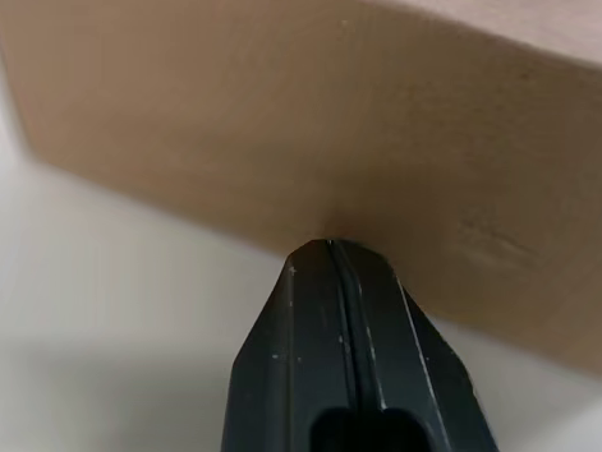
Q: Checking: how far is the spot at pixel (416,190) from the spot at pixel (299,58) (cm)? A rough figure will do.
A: About 3 cm apart.
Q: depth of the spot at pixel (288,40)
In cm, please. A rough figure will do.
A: It's roughly 7 cm from the lens.
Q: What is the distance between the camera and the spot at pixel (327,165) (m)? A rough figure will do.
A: Maybe 0.08 m.
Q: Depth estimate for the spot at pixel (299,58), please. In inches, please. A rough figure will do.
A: Close to 3 in.
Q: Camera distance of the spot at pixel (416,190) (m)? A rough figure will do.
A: I'd estimate 0.08 m.
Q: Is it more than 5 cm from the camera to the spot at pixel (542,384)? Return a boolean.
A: True
